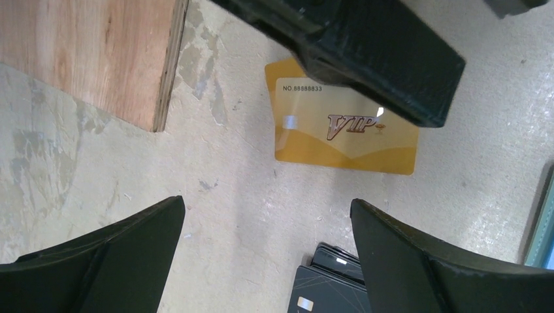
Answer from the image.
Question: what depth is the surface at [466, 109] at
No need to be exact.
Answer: 15cm

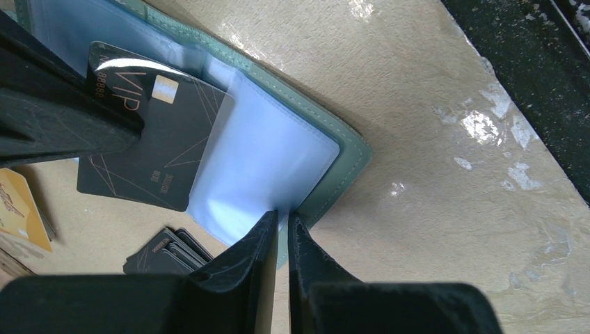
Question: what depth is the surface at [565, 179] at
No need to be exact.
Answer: 10cm

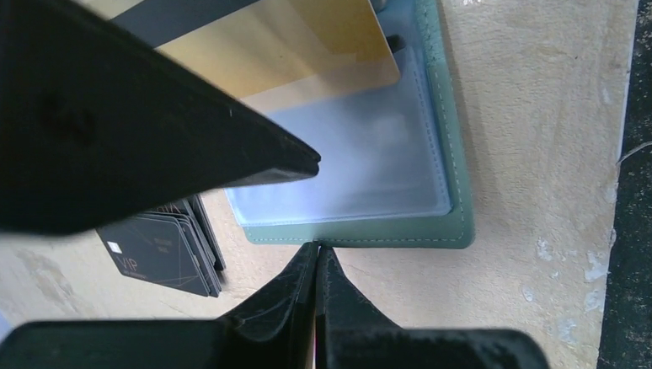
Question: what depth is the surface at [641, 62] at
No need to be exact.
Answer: 9cm

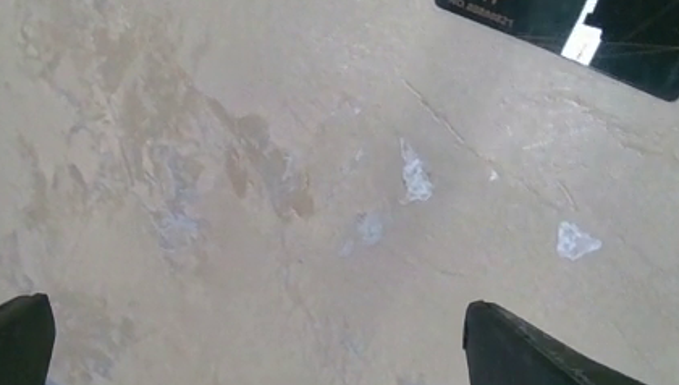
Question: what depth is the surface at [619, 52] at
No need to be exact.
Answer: 24cm

